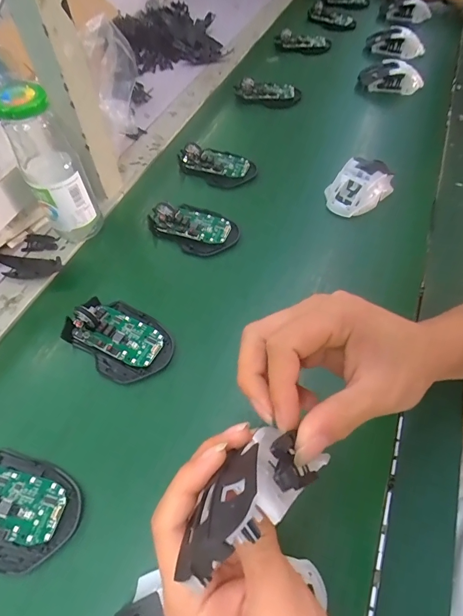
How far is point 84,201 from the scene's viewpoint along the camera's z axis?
0.407 m

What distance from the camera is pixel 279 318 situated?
21.0 centimetres

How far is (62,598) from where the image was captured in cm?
25.7

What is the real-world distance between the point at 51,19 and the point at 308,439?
408 millimetres

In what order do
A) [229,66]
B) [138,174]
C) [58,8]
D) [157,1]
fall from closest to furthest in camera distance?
[58,8]
[138,174]
[229,66]
[157,1]

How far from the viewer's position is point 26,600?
25.7cm

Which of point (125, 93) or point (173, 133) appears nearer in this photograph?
point (125, 93)

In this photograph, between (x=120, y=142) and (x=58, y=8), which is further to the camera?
(x=120, y=142)

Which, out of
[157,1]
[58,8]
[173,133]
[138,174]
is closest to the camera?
[58,8]

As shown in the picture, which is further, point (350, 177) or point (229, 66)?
point (229, 66)

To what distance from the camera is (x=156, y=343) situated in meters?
0.362

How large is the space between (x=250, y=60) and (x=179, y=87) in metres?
0.130

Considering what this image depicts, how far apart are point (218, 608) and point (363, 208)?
443 mm

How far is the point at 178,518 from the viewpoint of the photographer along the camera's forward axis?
0.556ft

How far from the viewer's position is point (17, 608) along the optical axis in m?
0.255

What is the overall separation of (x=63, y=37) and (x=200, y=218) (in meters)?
0.221

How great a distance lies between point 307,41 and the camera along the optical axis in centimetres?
69.3

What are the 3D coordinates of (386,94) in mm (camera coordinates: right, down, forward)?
(269, -372, 624)

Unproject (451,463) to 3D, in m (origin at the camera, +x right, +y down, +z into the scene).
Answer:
(0.223, 0.158, 0.364)

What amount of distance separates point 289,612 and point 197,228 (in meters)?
0.381

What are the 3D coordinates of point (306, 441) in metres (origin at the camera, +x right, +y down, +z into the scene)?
(0.036, 0.065, 0.174)

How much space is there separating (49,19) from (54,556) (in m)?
0.450

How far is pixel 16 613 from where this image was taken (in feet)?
0.833
